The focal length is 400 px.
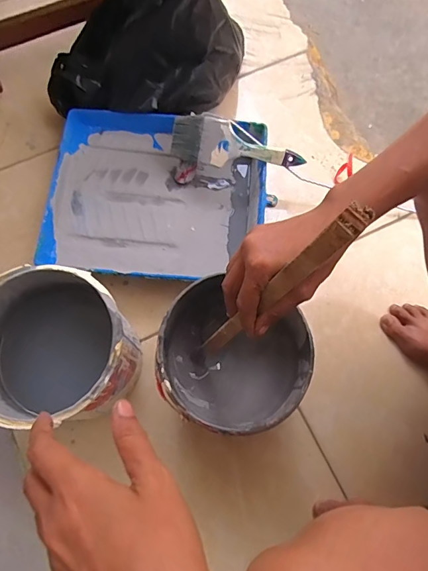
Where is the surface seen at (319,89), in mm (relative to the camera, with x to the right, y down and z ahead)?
(210, -392, 805)

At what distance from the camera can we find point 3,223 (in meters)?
0.717

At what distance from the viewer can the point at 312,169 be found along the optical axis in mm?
733

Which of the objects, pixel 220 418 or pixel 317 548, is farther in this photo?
pixel 220 418

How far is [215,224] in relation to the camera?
700 mm

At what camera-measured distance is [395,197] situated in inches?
12.84

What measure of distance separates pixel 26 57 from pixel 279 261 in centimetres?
77.4

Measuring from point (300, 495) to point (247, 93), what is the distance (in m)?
0.722

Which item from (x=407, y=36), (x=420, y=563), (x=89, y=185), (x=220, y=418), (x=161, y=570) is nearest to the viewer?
(x=161, y=570)

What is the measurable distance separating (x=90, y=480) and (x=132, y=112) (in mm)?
619

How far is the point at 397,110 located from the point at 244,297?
83.7cm

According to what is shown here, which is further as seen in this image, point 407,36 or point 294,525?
point 407,36

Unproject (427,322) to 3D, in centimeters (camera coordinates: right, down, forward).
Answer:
(33.7, 5.9, 63.5)

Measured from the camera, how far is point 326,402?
61.3 cm

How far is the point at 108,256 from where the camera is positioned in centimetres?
65.3

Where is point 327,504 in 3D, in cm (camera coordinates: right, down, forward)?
(16.0, 30.9, 56.8)

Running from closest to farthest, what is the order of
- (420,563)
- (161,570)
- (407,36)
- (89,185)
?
(161,570)
(420,563)
(89,185)
(407,36)

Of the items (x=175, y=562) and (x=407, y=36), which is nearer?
(x=175, y=562)

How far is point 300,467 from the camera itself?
0.587 metres

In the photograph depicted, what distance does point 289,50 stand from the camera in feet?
2.701

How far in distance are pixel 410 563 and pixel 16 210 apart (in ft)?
2.433

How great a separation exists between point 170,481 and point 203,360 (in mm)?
332

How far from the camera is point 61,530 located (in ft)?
0.660
